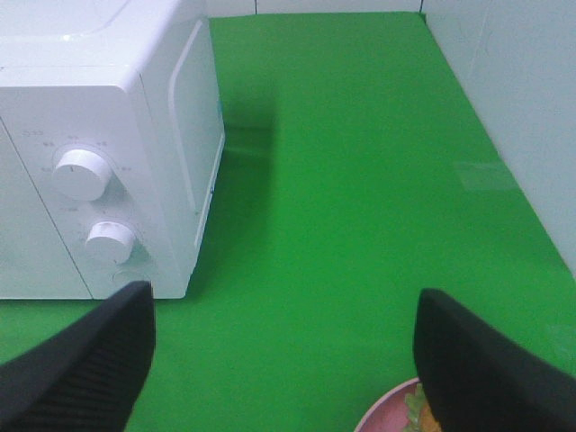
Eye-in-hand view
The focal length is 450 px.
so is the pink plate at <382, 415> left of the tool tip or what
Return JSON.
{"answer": false}
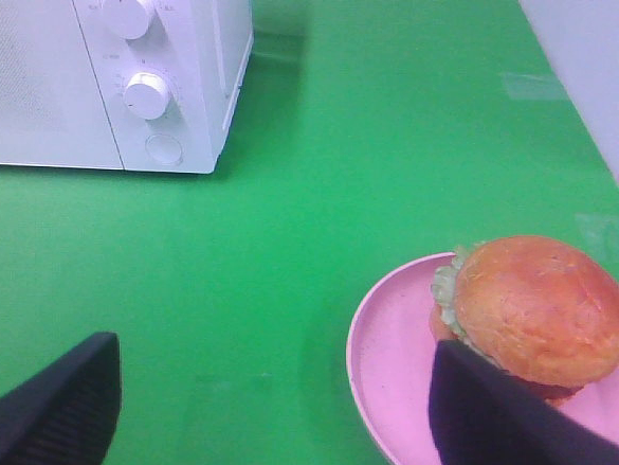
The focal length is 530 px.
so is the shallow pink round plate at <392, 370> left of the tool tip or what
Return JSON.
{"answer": false}
